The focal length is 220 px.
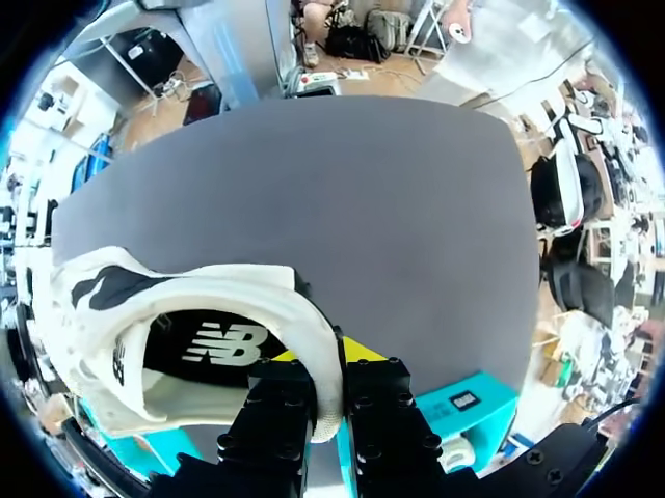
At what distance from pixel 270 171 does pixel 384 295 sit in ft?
0.964

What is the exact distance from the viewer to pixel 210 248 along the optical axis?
0.350 m

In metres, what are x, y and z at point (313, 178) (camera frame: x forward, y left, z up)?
(0.362, 0.029, 0.130)

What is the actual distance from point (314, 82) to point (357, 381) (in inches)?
40.26

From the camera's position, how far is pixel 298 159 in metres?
0.361

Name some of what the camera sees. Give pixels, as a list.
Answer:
- dark insole [208,349]

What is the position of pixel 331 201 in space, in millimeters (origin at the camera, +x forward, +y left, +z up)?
(363, -3, 89)

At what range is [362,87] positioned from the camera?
44.40 inches

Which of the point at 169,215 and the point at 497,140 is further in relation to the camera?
the point at 497,140

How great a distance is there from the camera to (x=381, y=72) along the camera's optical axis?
114.9 cm

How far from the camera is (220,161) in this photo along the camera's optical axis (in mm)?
352

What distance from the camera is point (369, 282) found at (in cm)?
36.6

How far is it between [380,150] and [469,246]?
25.5cm

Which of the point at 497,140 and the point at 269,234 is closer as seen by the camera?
the point at 269,234

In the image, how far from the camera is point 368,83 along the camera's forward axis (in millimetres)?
1134

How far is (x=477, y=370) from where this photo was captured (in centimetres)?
38.1

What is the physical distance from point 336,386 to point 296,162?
0.359 m
